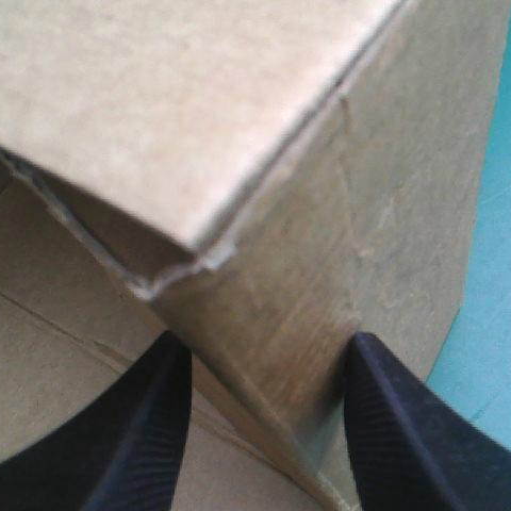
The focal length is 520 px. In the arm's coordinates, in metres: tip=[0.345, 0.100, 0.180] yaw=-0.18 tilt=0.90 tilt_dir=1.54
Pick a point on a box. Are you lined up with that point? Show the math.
Box: at (265, 164)
Where the gripper would land if it went straight down: (268, 369)
Error right in the image ≈ 0.011 m
Error up in the image ≈ 0.004 m
Image right, in the arm's axes = (cos(yaw), sin(yaw)) = (cos(-0.18), sin(-0.18)) = (0.984, -0.179)
Image up, in the arm's axes = (-sin(yaw), cos(yaw)) = (0.179, 0.984)
Move = error right · image right + error up · image up = 0.011 · (0.984, -0.179) + 0.004 · (0.179, 0.984) = (0.012, 0.002) m
New position = tip + move = (0.345, 0.100) + (0.012, 0.002) = (0.357, 0.102) m
Length of the move = √(0.012² + 0.002²) = 0.012 m
Lined up (within 0.02 m)? 0.012 < 0.02, so yes
